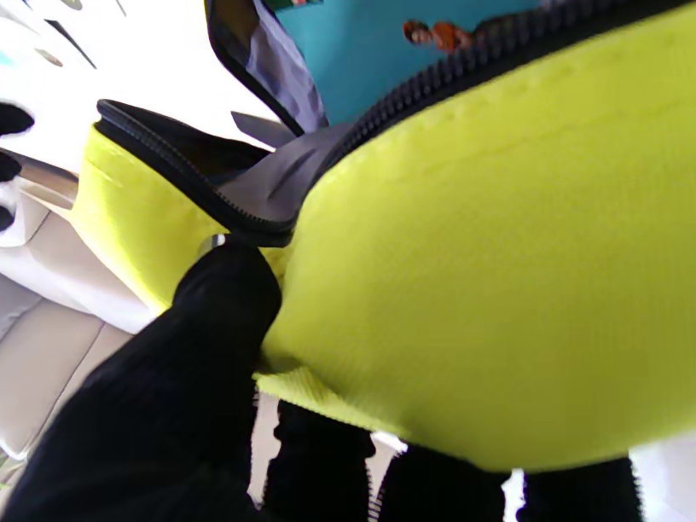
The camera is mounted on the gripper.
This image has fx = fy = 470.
Give the depth of the surface at (180, 62) relative to the camera. (in centimetres) No need to be exact. Write numbers in words.
Thirty-six centimetres.
Estimate how far from the lens the surface at (57, 66) is. (in centimetres) No need to be exact. Write numbers in words.
Forty-five centimetres.
camera to the surface at (495, 380) distance pls
(in centimetres) No need to be exact. Write numbers in words.
Eight centimetres.
which one closer to camera, the surface at (92, 63) or the surface at (72, 385)?
The surface at (92, 63).
How distant is the surface at (438, 291) from the surface at (57, 66)? (in centimetres) No need to be exact. Write numbers in words.
Fifty-two centimetres.
Distance of the surface at (180, 62) relative to the surface at (495, 380)? (in centimetres) No need to be exact. Write numbers in words.
Thirty-six centimetres.
Where along the depth axis is the surface at (438, 291), counting from the camera? (in centimetres) No need to be exact. Write numbers in words.
Eight centimetres.
